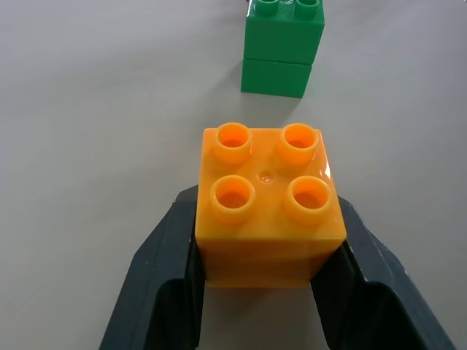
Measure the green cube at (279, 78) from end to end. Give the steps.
Physical span: about 2.9 cm
Edge pixels: (242, 75), (307, 81)
Span in the image = sqrt((307 - 242)^2 + (81 - 75)^2) = 65 px
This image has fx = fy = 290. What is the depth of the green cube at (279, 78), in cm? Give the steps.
Depth = focal length * physical span / span in the image = 290 * 2.9 / 65 = 12.9 cm
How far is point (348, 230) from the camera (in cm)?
6.8
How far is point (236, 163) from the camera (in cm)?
7.4
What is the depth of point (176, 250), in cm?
6.1
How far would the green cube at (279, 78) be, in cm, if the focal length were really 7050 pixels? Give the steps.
Depth = focal length * physical span / span in the image = 7050 * 2.9 / 65 = 314.5 cm
